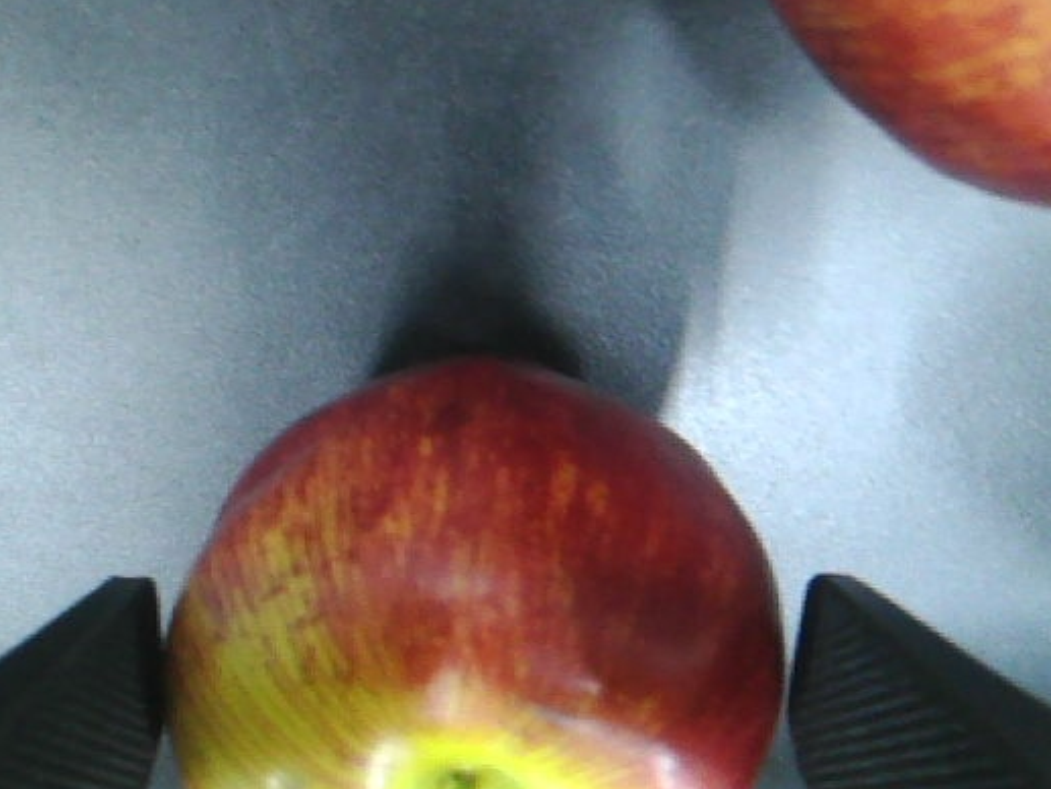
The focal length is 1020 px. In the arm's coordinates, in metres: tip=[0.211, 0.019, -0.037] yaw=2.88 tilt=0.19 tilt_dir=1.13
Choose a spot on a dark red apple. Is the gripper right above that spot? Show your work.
Dark red apple: pixel (474, 633)
Going straight down, the gripper lands at: (484, 659)
Gap right in the picture: about 0.000 m
Gap up in the picture: about 0.021 m
Picture right, in the arm's axes = (cos(yaw), sin(yaw)) = (cos(2.88), sin(2.88)) = (-0.966, 0.259)
Picture up, in the arm's axes = (-sin(yaw), cos(yaw)) = (-0.259, -0.966)
Move = gap right * picture right + gap up * picture up = 0.000 * (-0.966, 0.259) + 0.021 * (-0.259, -0.966) = (-0.005, -0.020) m
Target = tip + move = (0.211, 0.019) + (-0.005, -0.020) = (0.206, -0.001) m
Length of the move = sqrt((-0.005)^2 + (-0.020)^2) = 0.021 m
Lined up (within 0.02 m)? 0.021 >= 0.02, so no
